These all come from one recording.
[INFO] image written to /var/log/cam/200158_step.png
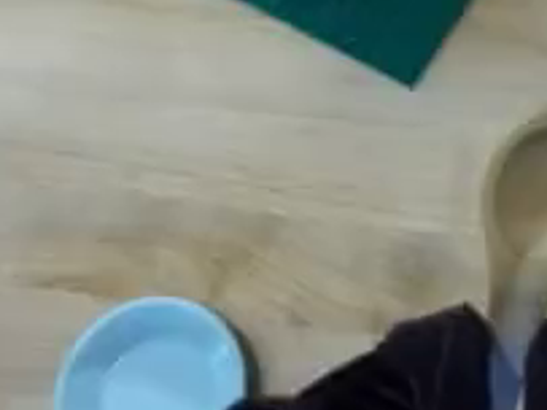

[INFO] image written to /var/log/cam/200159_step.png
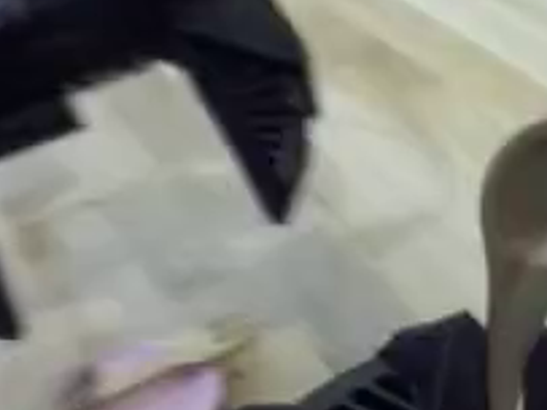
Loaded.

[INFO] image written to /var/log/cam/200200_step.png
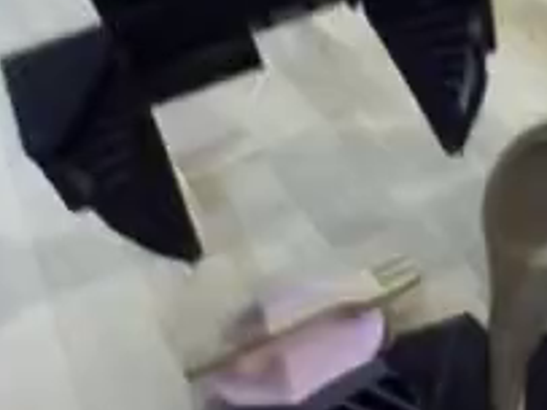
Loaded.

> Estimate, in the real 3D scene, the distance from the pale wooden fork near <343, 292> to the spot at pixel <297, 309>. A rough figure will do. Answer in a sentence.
Between the pale wooden fork near <343, 292> and the spot at pixel <297, 309>, the distance is 1in.
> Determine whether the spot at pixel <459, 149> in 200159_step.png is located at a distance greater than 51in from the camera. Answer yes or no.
no
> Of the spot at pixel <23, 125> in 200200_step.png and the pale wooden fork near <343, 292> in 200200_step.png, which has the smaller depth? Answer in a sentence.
Comparing how far the spot at pixel <23, 125> in 200200_step.png and the pale wooden fork near <343, 292> in 200200_step.png are from the camera, the nearer is the spot at pixel <23, 125> in 200200_step.png.
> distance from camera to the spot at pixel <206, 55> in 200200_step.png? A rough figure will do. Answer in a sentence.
The estimated depth of the spot at pixel <206, 55> in 200200_step.png from the camera is 17in.
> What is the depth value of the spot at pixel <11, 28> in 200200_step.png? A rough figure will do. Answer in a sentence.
The camera is separated from the spot at pixel <11, 28> in 200200_step.png by 35in.
